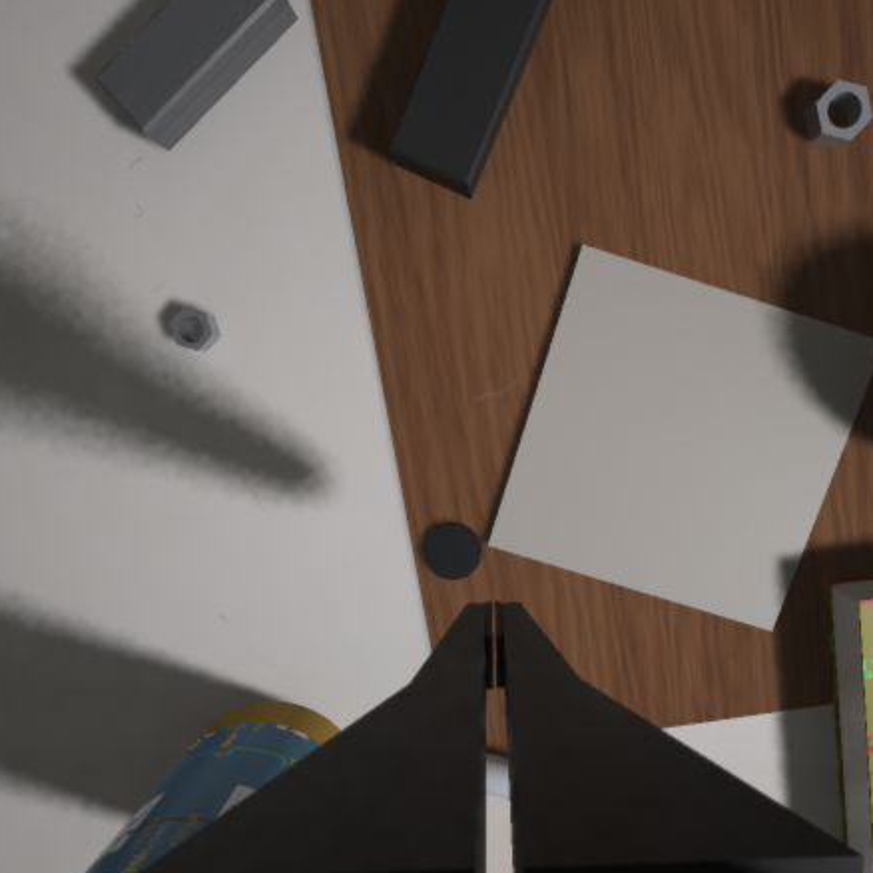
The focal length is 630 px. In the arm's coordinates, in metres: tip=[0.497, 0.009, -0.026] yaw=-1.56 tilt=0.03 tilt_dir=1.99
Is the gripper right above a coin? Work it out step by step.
Coin: at (453, 551)
Spot straight below the gripper: (496, 560)
Offset right in the picture ≈ -0.015 m
Offset up in the picture ≈ 0.004 m
Picture right, in the arm's axes = (cos(yaw), sin(yaw)) = (cos(-1.56), sin(-1.56)) = (0.011, -1.000)
Picture up, in the arm's axes = (-sin(yaw), cos(yaw)) = (1.000, 0.011)
Move = offset right * picture right + offset up * picture up = -0.015 * (0.011, -1.000) + 0.004 * (1.000, 0.011) = (0.004, 0.015) m
New position = tip + move = (0.497, 0.009) + (0.004, 0.015) = (0.501, 0.024) m
Distance to move = sqrt(0.004^2 + 0.015^2) = 0.016 m
Lined up (within 0.02 m)? 0.016 < 0.02, so yes
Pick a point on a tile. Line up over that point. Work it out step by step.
Tile: at (682, 439)
Spot straight below the gripper: (496, 560)
Offset right in the picture ≈ 0.065 m
Offset up in the picture ≈ 0.042 m
Picture right, in the arm's axes = (cos(yaw), sin(yaw)) = (cos(-1.56), sin(-1.56)) = (0.011, -1.000)
Picture up, in the arm's axes = (-sin(yaw), cos(yaw)) = (1.000, 0.011)
Move = offset right * picture right + offset up * picture up = 0.065 * (0.011, -1.000) + 0.042 * (1.000, 0.011) = (0.043, -0.065) m
New position = tip + move = (0.497, 0.009) + (0.043, -0.065) = (0.540, -0.056) m
Distance to move = sqrt(0.043^2 + (-0.065)^2) = 0.078 m
Lined up before moving (within 0.02 m)? 0.078 >= 0.02, so no
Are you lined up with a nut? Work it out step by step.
Nut: at (182, 329)
Spot straight below the gripper: (496, 560)
Offset right in the picture ≈ -0.104 m
Offset up in the picture ≈ 0.084 m
Picture right, in the arm's axes = (cos(yaw), sin(yaw)) = (cos(-1.56), sin(-1.56)) = (0.011, -1.000)
Picture up, in the arm's axes = (-sin(yaw), cos(yaw)) = (1.000, 0.011)
Move = offset right * picture right + offset up * picture up = -0.104 * (0.011, -1.000) + 0.084 * (1.000, 0.011) = (0.083, 0.105) m
New position = tip + move = (0.497, 0.009) + (0.083, 0.105) = (0.580, 0.114) m
Distance to move = sqrt(0.083^2 + 0.105^2) = 0.134 m
Lined up (within 0.02 m)? 0.134 >= 0.02, so no
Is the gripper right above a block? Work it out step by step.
Block: at (467, 86)
Spot straight below the gripper: (496, 560)
Offset right in the picture ≈ -0.005 m
Offset up in the picture ≈ 0.152 m
Picture right, in the arm's axes = (cos(yaw), sin(yaw)) = (cos(-1.56), sin(-1.56)) = (0.011, -1.000)
Picture up, in the arm's axes = (-sin(yaw), cos(yaw)) = (1.000, 0.011)
Move = offset right * picture right + offset up * picture up = -0.005 * (0.011, -1.000) + 0.152 * (1.000, 0.011) = (0.152, 0.007) m
New position = tip + move = (0.497, 0.009) + (0.152, 0.007) = (0.649, 0.016) m
Distance to move = sqrt(0.152^2 + 0.007^2) = 0.152 m
Lined up (within 0.02 m)? 0.152 >= 0.02, so no
